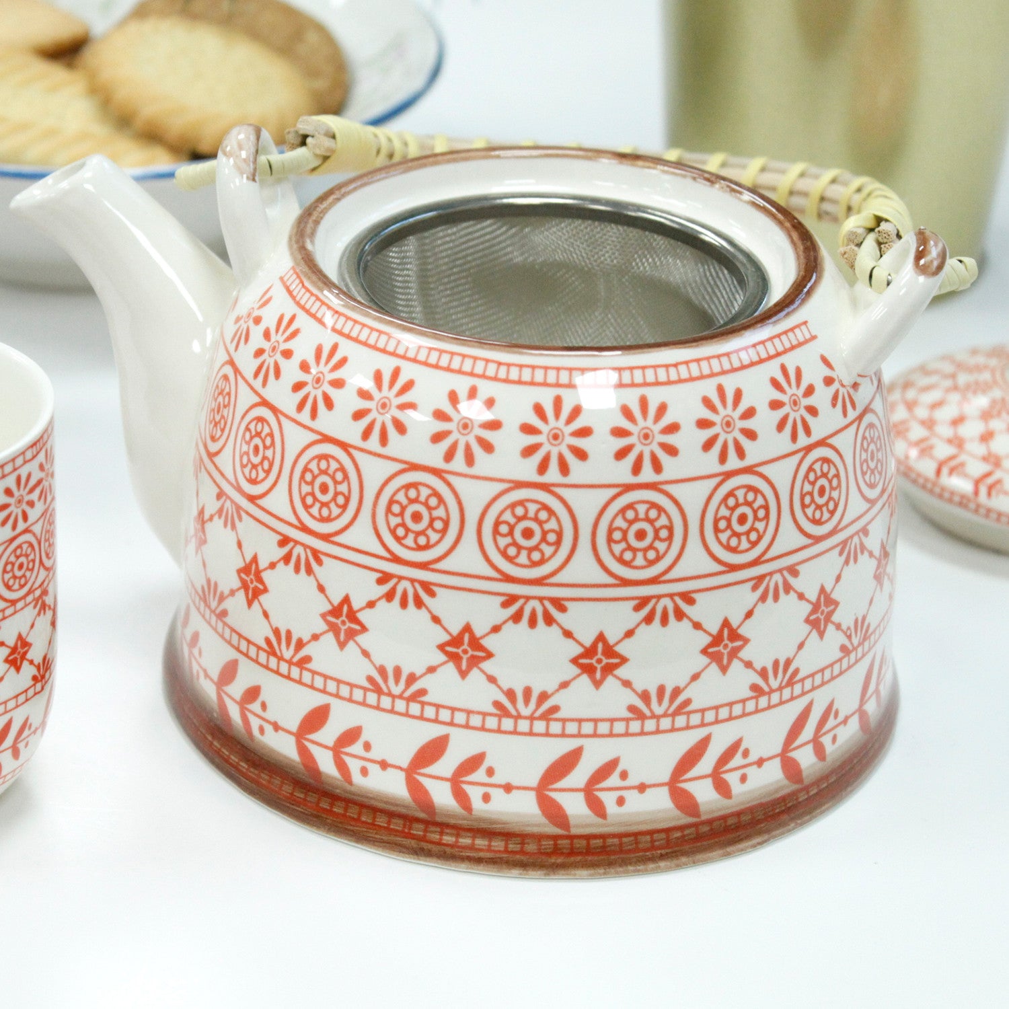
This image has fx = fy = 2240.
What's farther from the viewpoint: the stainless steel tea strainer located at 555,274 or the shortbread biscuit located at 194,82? the shortbread biscuit
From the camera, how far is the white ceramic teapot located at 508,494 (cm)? 35.4 cm
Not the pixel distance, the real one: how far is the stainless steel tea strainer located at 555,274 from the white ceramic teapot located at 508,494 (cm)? 9.2 cm
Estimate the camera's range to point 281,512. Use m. 0.370 m
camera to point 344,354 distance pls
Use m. 0.365 m
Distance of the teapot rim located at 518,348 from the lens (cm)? 35.8 cm
